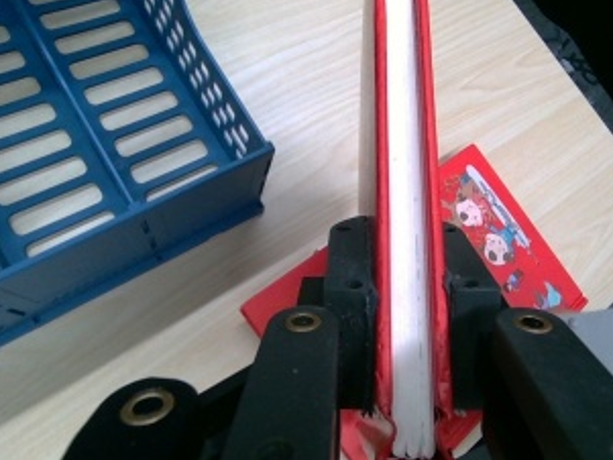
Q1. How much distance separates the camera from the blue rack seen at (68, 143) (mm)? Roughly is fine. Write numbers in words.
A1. three hundred thirty-nine millimetres

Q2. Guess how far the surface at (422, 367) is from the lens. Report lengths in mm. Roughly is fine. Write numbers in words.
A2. eighty millimetres

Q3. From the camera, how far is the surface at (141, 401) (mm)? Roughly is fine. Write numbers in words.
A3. sixty-four millimetres

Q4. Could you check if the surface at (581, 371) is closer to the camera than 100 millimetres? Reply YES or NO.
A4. YES

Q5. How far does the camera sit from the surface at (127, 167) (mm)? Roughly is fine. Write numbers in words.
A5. three hundred thirty-nine millimetres

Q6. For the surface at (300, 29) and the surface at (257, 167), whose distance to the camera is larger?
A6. the surface at (300, 29)

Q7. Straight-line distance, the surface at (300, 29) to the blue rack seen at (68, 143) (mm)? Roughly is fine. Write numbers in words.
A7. two hundred nineteen millimetres

